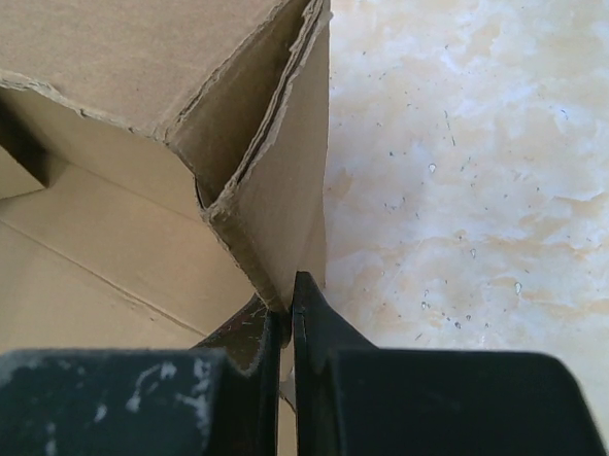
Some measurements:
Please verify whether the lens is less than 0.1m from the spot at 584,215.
No
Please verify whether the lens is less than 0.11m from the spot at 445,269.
No
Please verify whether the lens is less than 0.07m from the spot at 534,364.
Yes
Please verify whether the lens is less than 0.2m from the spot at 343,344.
Yes
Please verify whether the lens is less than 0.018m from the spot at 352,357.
No
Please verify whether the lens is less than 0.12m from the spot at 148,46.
Yes
